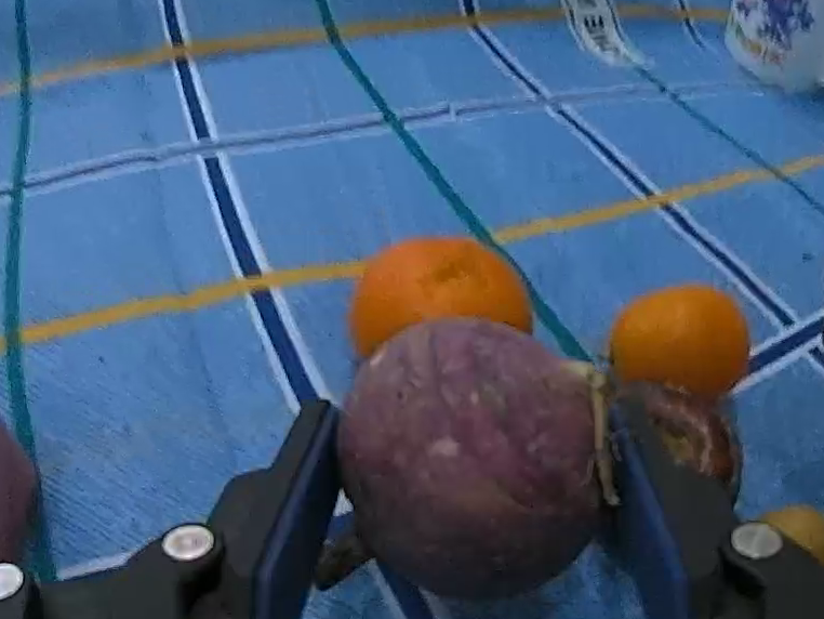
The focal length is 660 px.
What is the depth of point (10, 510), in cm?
11.4
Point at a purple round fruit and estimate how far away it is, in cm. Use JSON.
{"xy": [469, 482], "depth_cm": 9.1}
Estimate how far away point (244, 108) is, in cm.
26.1
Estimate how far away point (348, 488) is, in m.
0.104
